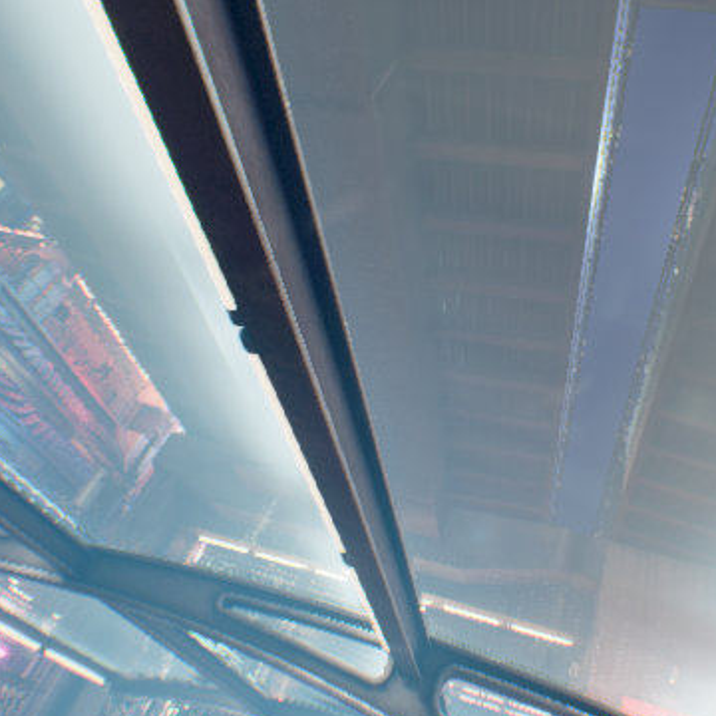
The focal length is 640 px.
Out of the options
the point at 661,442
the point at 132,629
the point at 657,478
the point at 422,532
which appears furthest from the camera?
the point at 132,629

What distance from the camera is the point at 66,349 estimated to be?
44709mm

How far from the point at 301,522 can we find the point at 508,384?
417 inches

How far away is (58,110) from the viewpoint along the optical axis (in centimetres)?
1274

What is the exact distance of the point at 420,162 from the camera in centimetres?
1224

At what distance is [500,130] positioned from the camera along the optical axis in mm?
11102

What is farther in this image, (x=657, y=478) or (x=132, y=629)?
(x=132, y=629)

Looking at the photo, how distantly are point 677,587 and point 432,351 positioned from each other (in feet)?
38.0

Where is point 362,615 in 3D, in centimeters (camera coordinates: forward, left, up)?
(637, -10, -244)

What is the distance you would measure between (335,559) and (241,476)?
14.9ft

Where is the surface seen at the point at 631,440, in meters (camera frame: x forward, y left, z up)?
(18.60, -8.42, -2.53)

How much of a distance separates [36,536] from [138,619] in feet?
7.20

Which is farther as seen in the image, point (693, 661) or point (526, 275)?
point (693, 661)

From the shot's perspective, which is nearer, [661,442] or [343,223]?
[343,223]

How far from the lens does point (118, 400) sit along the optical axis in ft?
169

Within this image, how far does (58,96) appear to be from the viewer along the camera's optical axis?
12440mm

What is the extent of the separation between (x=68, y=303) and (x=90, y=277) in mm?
26740

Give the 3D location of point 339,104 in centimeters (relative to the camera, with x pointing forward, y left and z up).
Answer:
(1000, 26, 403)

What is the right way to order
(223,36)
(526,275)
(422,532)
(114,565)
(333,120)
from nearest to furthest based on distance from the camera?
1. (223,36)
2. (114,565)
3. (333,120)
4. (526,275)
5. (422,532)

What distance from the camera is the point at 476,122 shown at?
11140 millimetres

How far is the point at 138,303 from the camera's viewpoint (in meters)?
17.4

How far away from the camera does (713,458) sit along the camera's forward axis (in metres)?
15.8

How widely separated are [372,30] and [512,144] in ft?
11.2
